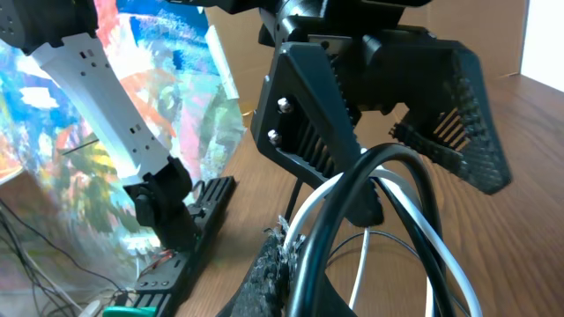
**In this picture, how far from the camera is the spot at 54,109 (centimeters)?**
110.8 centimeters

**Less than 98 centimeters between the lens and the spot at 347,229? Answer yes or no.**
yes

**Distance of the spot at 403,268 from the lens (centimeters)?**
36.0 centimeters

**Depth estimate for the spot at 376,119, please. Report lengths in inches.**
29.9 inches

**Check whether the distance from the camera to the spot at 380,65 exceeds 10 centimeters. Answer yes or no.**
yes

